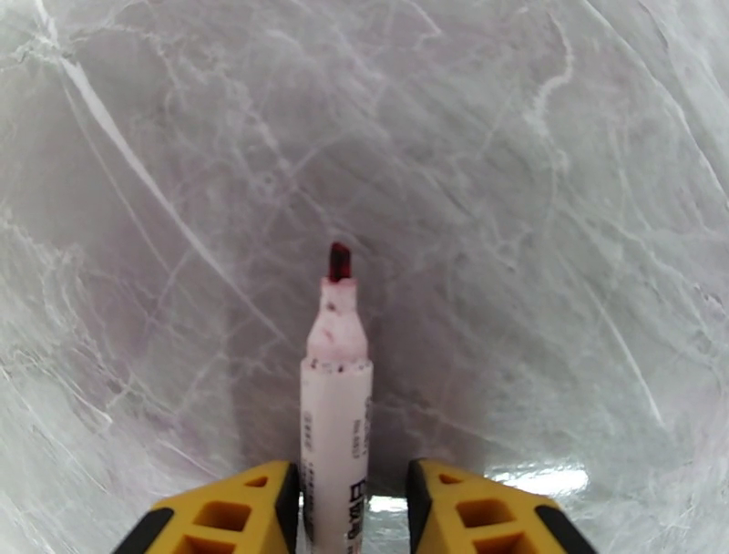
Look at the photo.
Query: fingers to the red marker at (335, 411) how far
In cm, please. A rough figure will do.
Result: 3
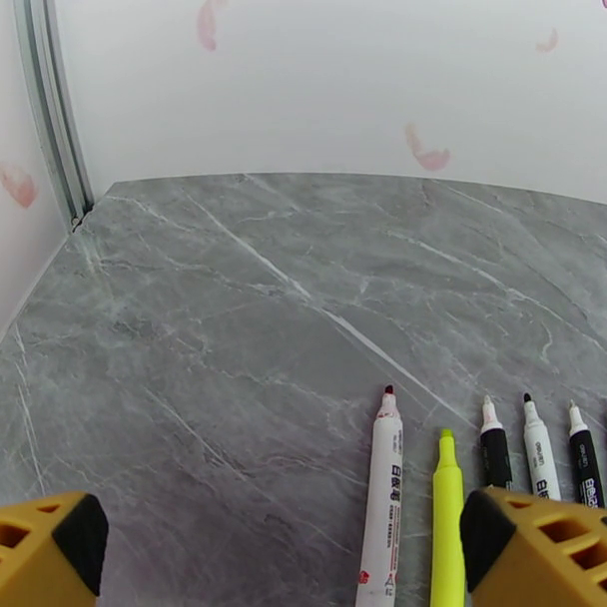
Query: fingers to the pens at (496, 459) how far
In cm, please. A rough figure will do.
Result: 14
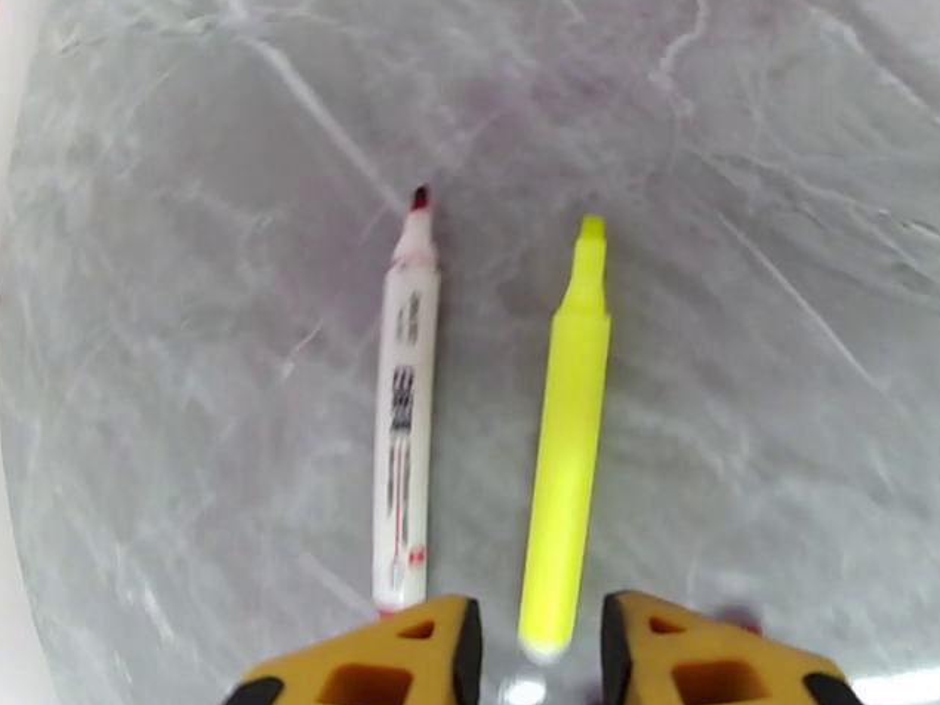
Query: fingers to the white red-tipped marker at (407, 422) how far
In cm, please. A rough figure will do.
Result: 9
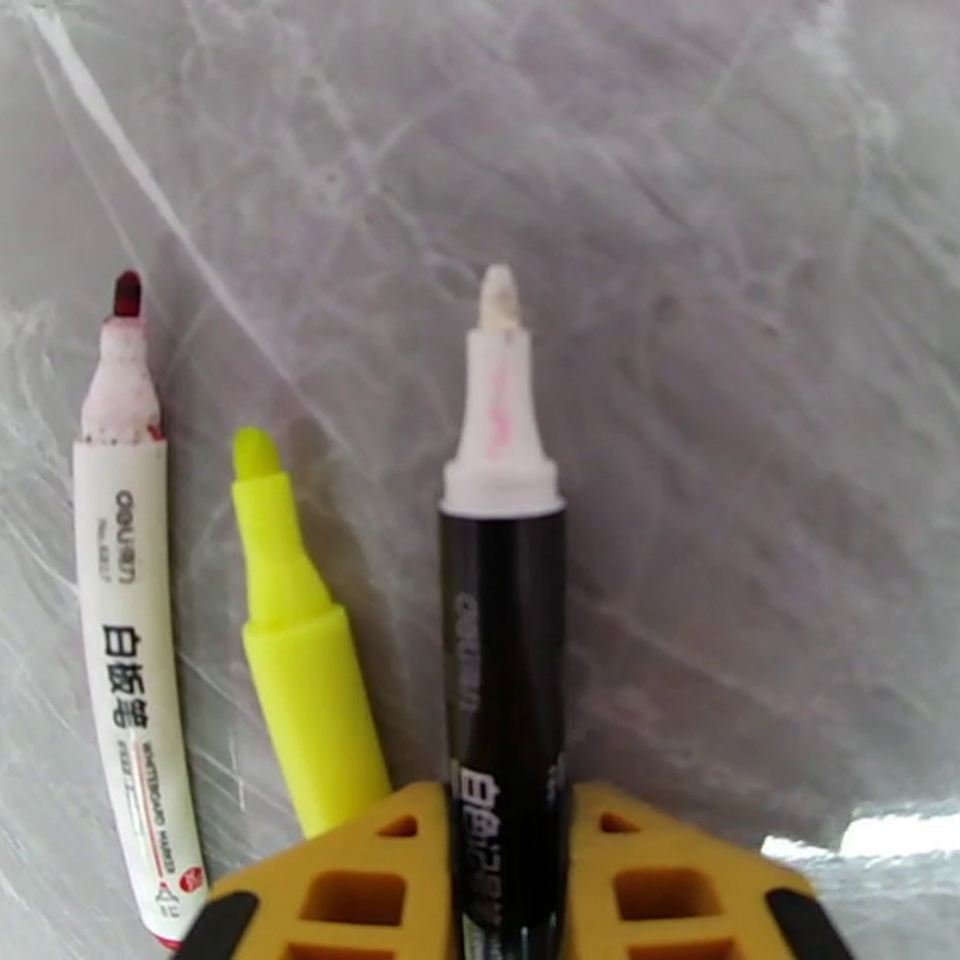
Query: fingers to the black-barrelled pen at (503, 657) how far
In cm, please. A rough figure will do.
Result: 3
